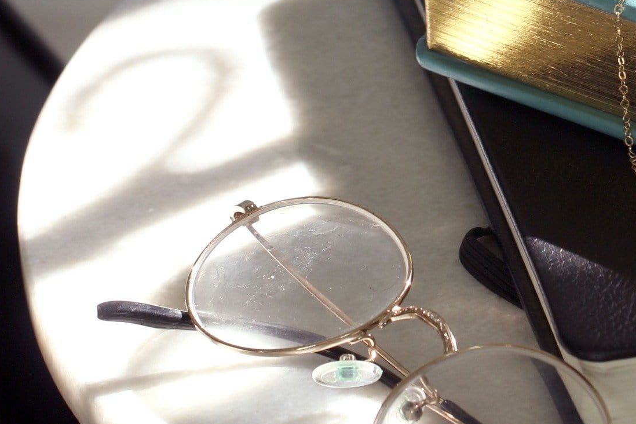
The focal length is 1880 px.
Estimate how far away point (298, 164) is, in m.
0.49
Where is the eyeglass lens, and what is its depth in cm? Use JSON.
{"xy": [494, 415], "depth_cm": 41.3}
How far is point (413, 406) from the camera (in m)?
0.41
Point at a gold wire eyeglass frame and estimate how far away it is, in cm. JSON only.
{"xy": [416, 377], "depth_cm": 40.9}
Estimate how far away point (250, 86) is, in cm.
52.3
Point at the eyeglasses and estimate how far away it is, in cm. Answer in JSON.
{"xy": [428, 410], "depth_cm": 41.1}
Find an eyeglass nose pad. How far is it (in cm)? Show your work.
Position in the image: (346, 373)
Endpoints: (312, 375), (382, 371)
Apparent size = √((382 − 312)² + (375 − 371)²) = 70 px
Actual size ≈ 1.6 cm
Distance from the camera = focal length × actual size / apparent size = 1880 × 1.6 / 70 = 43.0 cm
